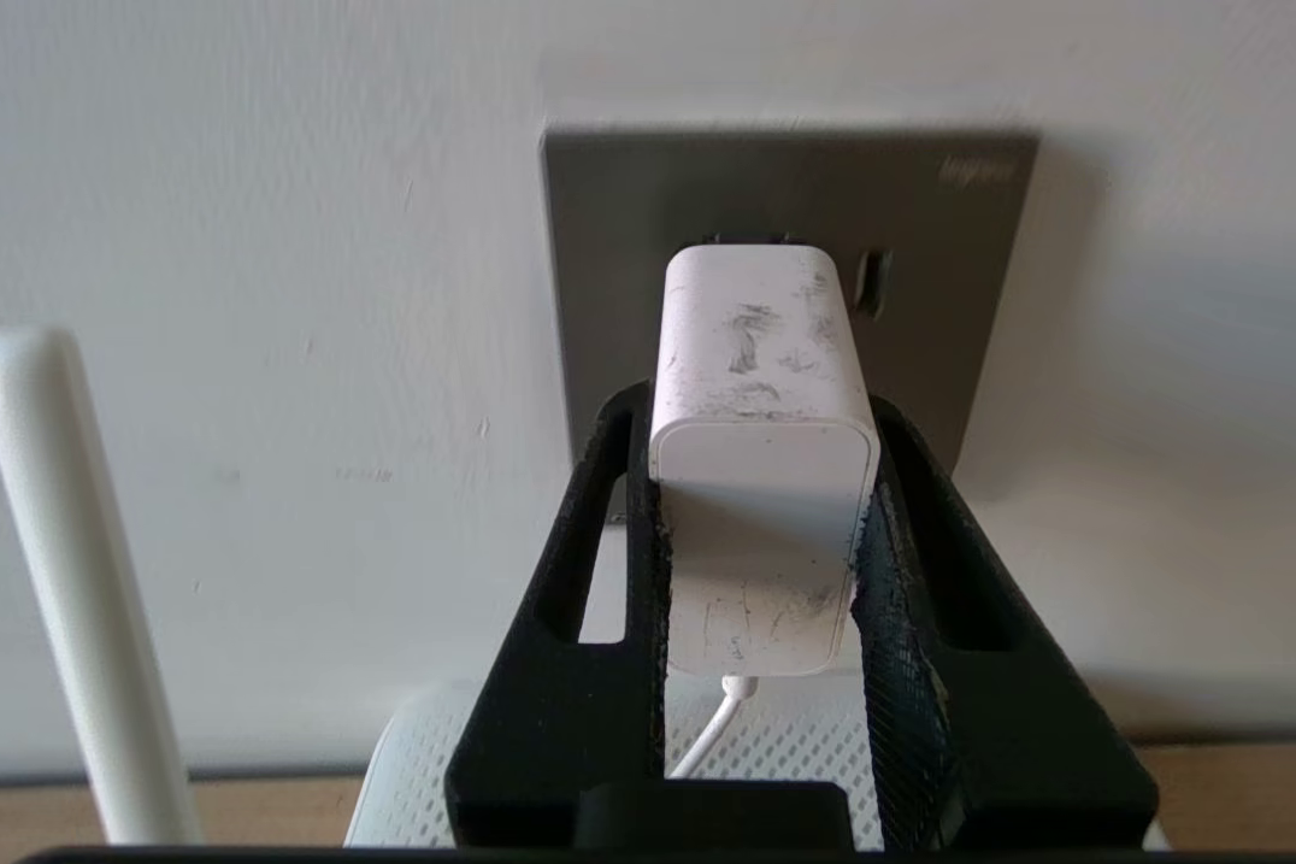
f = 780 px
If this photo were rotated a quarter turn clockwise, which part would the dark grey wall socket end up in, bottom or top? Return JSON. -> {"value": "bottom"}
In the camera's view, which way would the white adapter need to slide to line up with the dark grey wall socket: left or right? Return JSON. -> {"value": "right"}
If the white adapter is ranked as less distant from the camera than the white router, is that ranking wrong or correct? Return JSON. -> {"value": "correct"}
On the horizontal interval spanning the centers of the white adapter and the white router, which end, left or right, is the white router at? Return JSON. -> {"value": "left"}
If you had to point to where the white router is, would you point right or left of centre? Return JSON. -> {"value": "left"}
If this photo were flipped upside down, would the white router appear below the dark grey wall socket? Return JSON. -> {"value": "no"}
